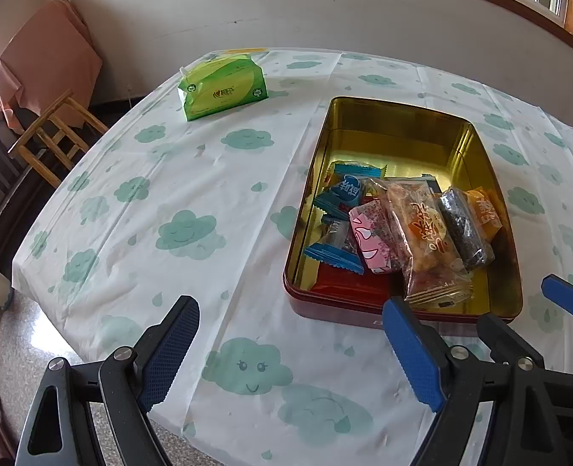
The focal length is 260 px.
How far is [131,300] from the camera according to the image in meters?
0.21

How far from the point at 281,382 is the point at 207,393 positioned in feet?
0.19

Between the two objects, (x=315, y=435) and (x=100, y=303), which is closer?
(x=315, y=435)

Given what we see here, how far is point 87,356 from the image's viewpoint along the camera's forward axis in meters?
0.18

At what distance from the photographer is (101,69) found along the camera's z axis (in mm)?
1442

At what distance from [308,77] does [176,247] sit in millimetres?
368

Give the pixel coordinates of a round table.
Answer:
(207,177)

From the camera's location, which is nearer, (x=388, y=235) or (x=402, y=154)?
(x=388, y=235)

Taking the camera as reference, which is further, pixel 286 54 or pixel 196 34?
pixel 196 34

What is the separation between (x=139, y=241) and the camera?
0.25m

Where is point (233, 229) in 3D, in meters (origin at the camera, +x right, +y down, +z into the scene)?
(-0.050, -0.003, 0.244)

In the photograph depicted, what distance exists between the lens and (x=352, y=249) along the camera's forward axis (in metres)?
0.18

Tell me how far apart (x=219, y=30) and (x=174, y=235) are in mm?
1376

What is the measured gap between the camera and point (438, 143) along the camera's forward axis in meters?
0.28

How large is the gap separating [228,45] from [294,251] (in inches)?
56.38

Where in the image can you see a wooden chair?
(54, 135)

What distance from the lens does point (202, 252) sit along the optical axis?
0.23m

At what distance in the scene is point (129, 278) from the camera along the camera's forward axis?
225mm

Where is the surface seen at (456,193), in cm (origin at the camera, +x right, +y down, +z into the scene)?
(12.7, -2.9, 16.4)
